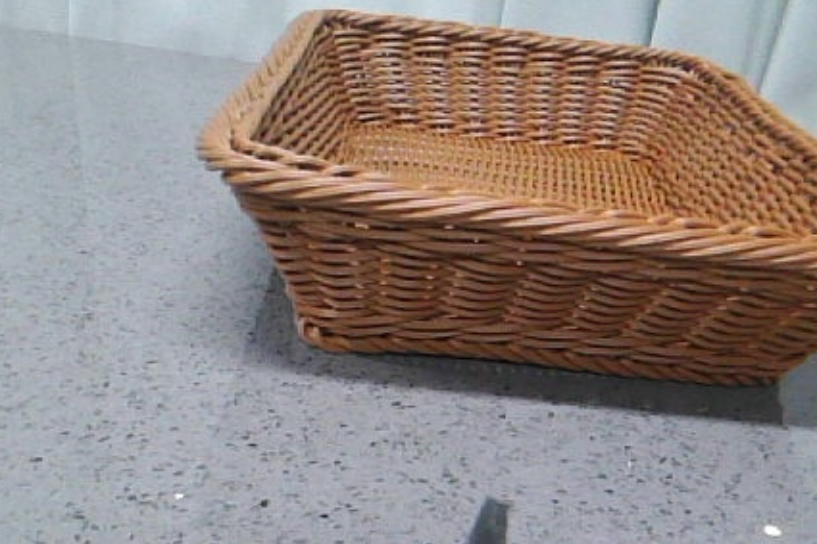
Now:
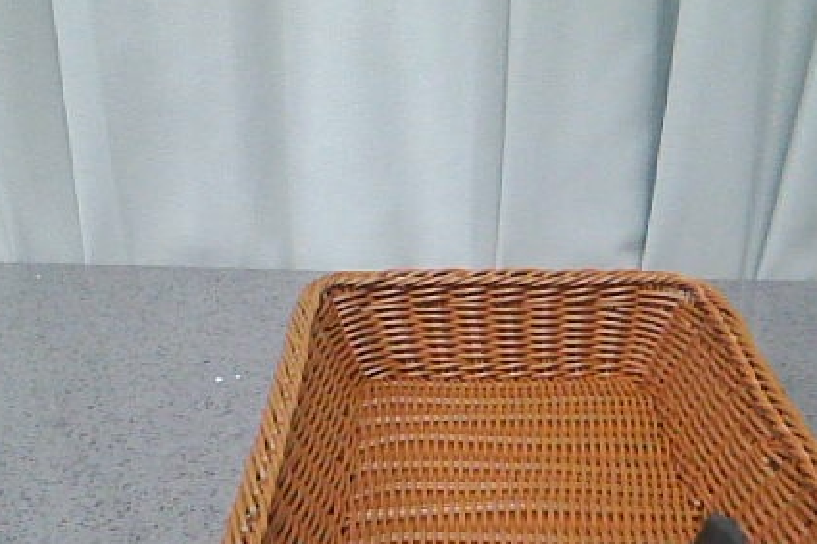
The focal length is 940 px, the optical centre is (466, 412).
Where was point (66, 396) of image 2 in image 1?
[45, 106]
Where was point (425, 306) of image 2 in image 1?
[426, 56]
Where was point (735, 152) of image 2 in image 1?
out of view
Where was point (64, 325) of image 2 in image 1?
[45, 66]
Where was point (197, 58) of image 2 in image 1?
out of view
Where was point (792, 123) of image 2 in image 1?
out of view
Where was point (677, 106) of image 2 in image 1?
out of view
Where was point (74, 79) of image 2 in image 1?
out of view
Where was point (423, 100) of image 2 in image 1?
out of view
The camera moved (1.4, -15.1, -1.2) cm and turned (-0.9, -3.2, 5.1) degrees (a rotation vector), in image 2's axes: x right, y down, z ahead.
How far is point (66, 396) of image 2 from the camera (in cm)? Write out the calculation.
Same point in image 1: (45, 106)
Lens distortion: small
With the camera's turn undone = (45, 106) rotated by (0.9, 3.2, -5.1) degrees = (79, 133)
Disparity in y = 133 - 396 = -263 px
Pixels from centre = 133 - 412 = -279 px
Depth = (focal length · move down - pixels from centre · move ahead) / disparity = (940 · (-15.1) - (-279) · (-1.2)) / (-263) = (-14194 - 334.8) / (-263) = -14528.8 / (-263) = 55.2 cm
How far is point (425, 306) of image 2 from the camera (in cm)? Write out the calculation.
Same point in image 1: (426, 56)
Lens distortion: small
With the camera's turn undone = (426, 56) rotated by (0.9, 3.2, -5.1) degrees = (446, 42)
Disparity in y = 42 - 306 = -264 px
Pixels from centre = 42 - 412 = -370 px
Depth = (focal length · move down - pixels from centre · move ahead) / disparity = (940 · (-15.1) - (-370) · (-1.2)) / (-264) = (-14194 - 444) / (-264) = -14638 / (-264) = 55.4 cm
